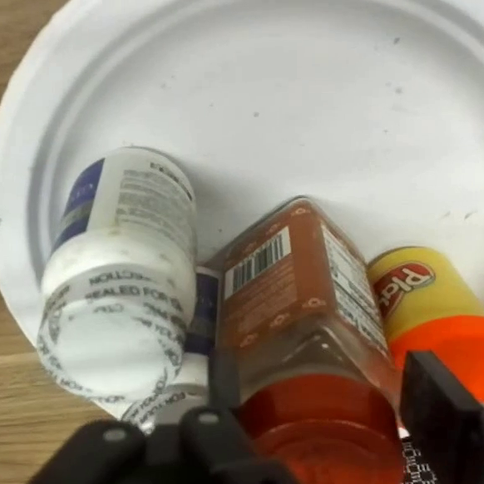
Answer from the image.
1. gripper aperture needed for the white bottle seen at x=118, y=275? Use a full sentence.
The white bottle seen at x=118, y=275 is roughly 1.7 inches across.
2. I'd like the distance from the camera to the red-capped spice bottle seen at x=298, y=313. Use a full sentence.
In camera coordinates, the red-capped spice bottle seen at x=298, y=313 has a depth of 6.9 inches.
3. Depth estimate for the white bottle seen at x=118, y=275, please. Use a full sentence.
Looking through the camera, the white bottle seen at x=118, y=275 is about 6.3 inches away.
